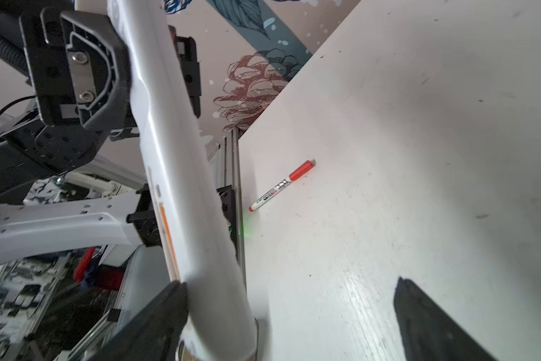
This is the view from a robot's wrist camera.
The left/right gap between the gripper fingers and the red cap located at column 308, row 164 measures 28 millimetres right.
In the pointing direction, the distance still to close between the jaws and the red cap located at column 308, row 164 is 247 millimetres.
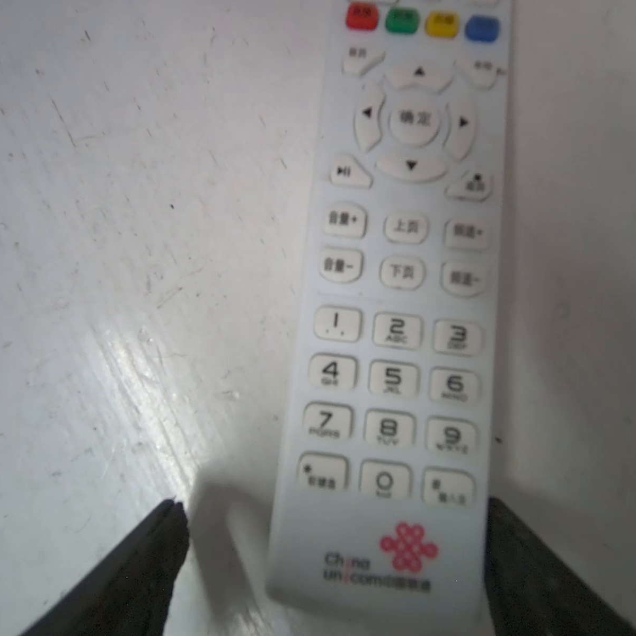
The left/right gap between the gripper fingers and the remote control located at column 378, row 524 measures 12 millimetres right.
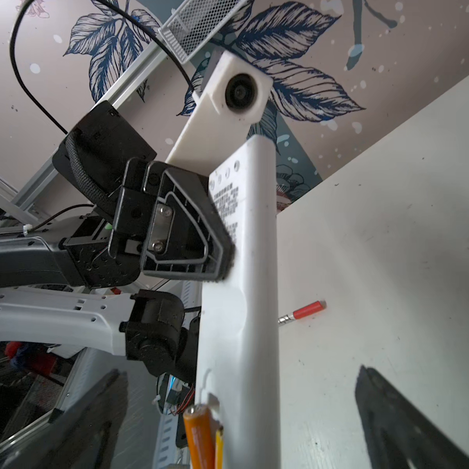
The left/right gap between the gripper fingers and the small orange cylindrical battery located at column 197, row 416 measures 17 millimetres left.
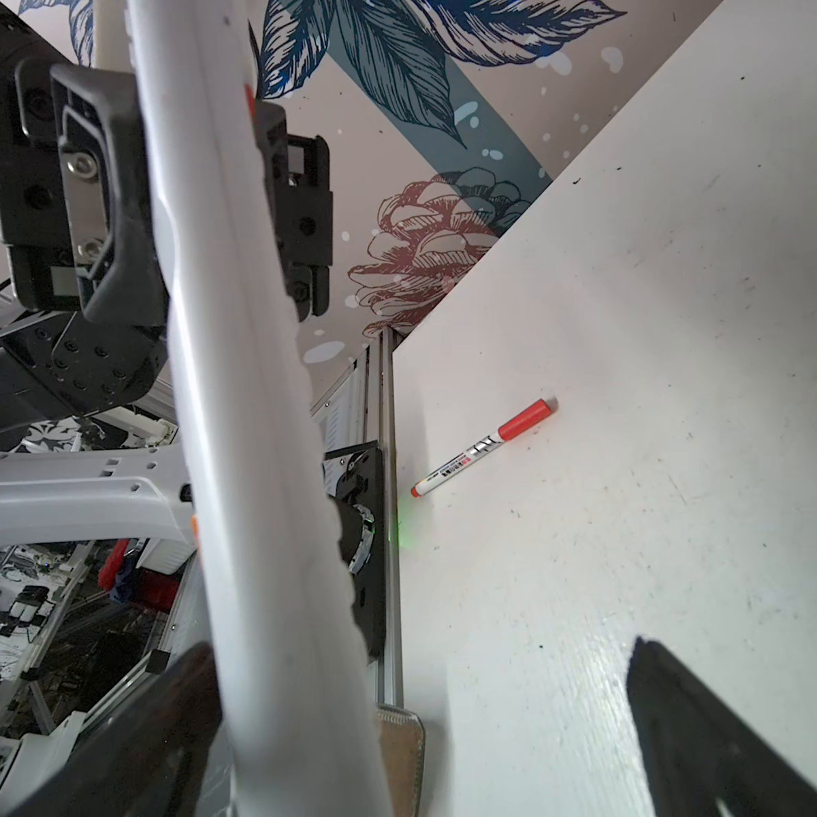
The left/right gap between the gripper fingers and the red cap located at column 538, row 410 measures 79 millimetres right.
